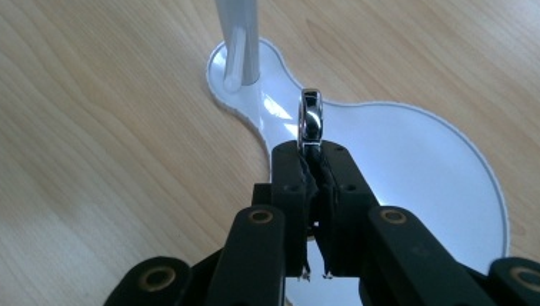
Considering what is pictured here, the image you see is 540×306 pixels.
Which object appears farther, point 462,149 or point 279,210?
point 462,149

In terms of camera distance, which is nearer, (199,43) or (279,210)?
(279,210)

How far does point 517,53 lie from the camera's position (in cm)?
24.3

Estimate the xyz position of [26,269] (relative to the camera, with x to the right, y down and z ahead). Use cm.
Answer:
(-16.6, 7.9, 21.8)

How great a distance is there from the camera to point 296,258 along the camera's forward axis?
0.258 feet

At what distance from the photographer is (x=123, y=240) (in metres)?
0.221

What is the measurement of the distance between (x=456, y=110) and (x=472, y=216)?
0.266 ft

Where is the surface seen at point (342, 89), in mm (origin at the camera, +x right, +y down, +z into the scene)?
(56, -49, 238)

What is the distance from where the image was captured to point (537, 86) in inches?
9.39

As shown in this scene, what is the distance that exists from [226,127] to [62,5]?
168mm

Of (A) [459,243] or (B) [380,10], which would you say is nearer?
(A) [459,243]

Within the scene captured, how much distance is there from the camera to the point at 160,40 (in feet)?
0.805

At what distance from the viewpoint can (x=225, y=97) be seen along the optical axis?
0.732 ft

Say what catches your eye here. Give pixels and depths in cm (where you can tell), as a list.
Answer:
- peg [233, 57]
- post [239, 20]: 14.8 cm
- shiny silver ring [310, 116]

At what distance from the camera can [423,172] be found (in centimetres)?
21.6

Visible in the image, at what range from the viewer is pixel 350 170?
88mm

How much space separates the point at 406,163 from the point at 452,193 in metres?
0.038

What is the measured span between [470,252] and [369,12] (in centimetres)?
19.6
